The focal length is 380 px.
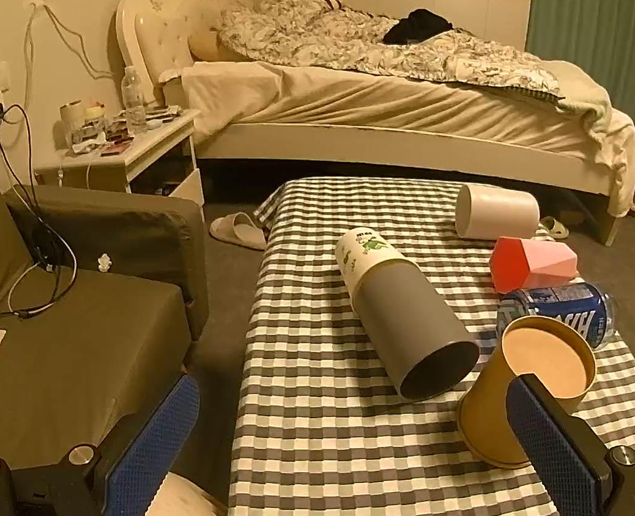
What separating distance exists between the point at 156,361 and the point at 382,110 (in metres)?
1.063

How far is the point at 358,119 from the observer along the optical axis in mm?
1269

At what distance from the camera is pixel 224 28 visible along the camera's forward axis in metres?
1.431

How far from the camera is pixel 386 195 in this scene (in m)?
0.560

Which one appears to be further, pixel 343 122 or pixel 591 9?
pixel 591 9

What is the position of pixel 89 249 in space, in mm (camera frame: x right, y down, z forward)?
(-518, -22, 741)

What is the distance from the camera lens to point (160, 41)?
125.4cm

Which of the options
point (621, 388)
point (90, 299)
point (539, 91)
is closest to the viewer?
point (621, 388)

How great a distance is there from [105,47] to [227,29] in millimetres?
558

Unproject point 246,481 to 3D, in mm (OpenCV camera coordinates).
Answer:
(-52, 153, 225)

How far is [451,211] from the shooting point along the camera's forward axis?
1.718ft

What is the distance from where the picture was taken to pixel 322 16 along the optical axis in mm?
1685

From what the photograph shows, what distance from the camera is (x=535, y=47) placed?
2.167 m

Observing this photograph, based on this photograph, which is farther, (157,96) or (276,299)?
(157,96)

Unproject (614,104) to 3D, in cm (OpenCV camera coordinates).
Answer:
(243.9, -132.7, 222.8)

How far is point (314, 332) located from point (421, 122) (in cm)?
111.6

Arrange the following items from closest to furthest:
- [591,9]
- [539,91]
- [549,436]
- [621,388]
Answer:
[549,436] < [621,388] < [539,91] < [591,9]

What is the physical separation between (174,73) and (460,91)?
1083 mm

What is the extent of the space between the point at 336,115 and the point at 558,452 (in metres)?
1.328

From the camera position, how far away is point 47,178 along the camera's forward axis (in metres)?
0.910

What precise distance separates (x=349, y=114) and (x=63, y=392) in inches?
46.65

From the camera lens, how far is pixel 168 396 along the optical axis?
91mm
